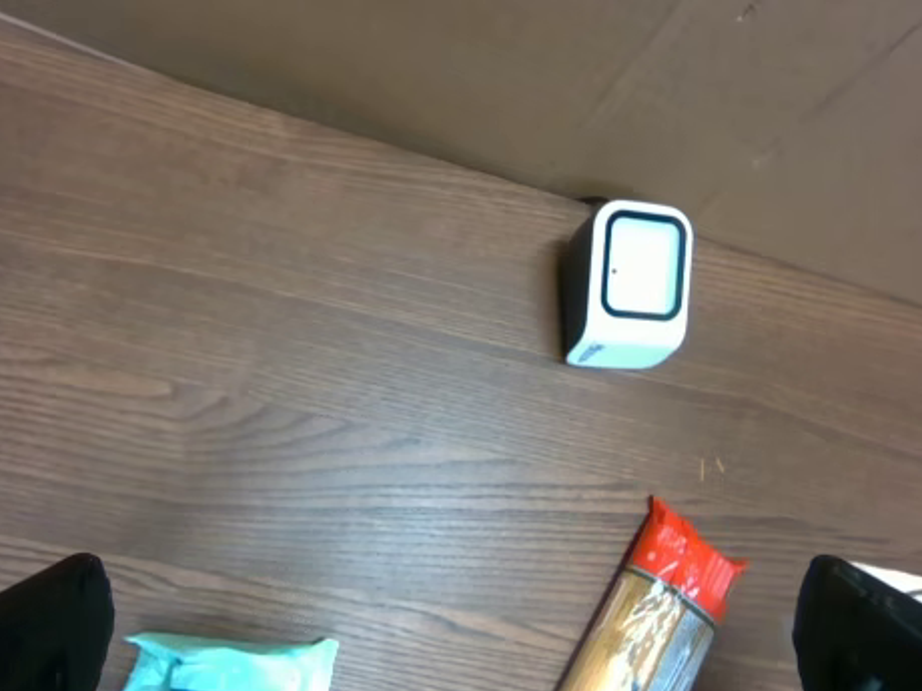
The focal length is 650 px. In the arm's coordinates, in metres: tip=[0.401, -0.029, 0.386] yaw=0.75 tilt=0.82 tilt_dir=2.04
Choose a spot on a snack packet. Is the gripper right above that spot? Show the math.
Snack packet: pixel (203, 679)
Where the gripper would land: (284, 580)
Gap right in the picture ≈ -0.047 m
Gap up in the picture ≈ -0.060 m
Picture right, in the arm's axes = (cos(yaw), sin(yaw)) = (cos(0.75), sin(0.75)) = (0.732, 0.682)
Picture up, in the arm's axes = (-sin(yaw), cos(yaw)) = (-0.682, 0.732)
Move = gap right × picture right + gap up × picture up = -0.047 × (0.732, 0.682) + (-0.060) × (-0.682, 0.732) = (0.007, -0.076) m
New position = tip + move = (0.401, -0.029) + (0.007, -0.076) = (0.408, -0.105) m
Distance to move = √(0.007² + (-0.076)²) = 0.076 m
Lined up (within 0.02 m)? 0.076 ≥ 0.02, so no
